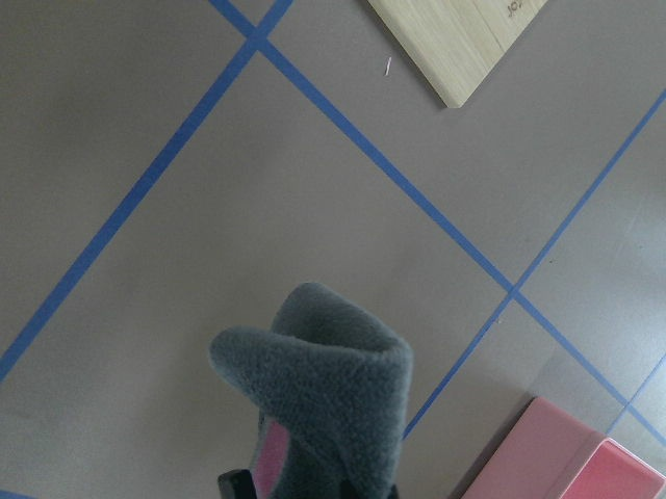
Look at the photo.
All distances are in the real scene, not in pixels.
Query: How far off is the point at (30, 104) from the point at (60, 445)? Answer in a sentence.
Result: The distance separating the point at (60, 445) and the point at (30, 104) is roughly 258 millimetres.
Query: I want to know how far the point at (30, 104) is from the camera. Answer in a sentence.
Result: The depth at the point at (30, 104) is 298 millimetres.
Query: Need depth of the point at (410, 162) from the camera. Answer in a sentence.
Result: Along the camera's viewing axis, the point at (410, 162) is 435 millimetres out.
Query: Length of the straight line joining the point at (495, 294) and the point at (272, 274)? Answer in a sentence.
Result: distance from the point at (495, 294) to the point at (272, 274) is roughly 271 millimetres
